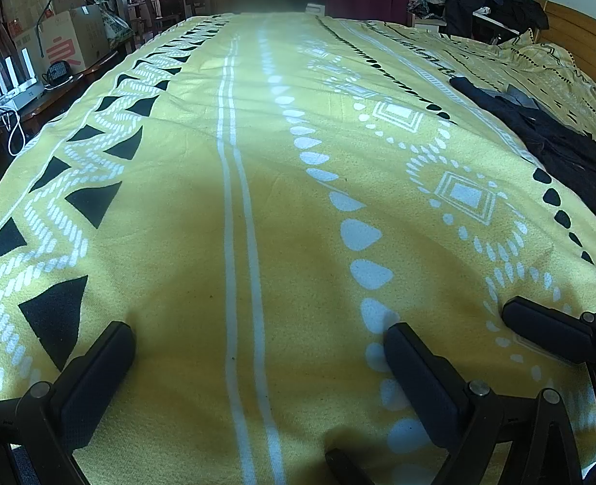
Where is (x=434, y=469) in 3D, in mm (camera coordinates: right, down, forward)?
(62, 95, 90)

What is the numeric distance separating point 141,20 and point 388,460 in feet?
9.803

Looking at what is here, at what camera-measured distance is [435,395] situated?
0.269 ft

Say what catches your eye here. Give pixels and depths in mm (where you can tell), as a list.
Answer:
- yellow bedspread (176, 207): 183 mm
- dark garment (572, 150)

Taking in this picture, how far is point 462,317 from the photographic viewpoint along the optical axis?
0.144 m

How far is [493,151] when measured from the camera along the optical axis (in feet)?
0.803

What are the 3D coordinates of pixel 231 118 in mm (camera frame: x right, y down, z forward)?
(-63, -123, 273)

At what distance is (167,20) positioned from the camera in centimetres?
183.3

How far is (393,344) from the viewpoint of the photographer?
0.398 feet

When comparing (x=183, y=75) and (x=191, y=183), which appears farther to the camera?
(x=183, y=75)

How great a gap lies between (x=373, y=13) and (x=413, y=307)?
1683 mm

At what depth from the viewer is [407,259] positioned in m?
0.168

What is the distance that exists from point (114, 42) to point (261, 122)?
1.661 m

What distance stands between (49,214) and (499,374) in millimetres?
310

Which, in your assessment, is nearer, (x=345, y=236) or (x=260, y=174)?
(x=345, y=236)

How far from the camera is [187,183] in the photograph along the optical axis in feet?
0.657

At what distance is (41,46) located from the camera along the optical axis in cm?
70.9

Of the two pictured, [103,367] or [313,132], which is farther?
[313,132]
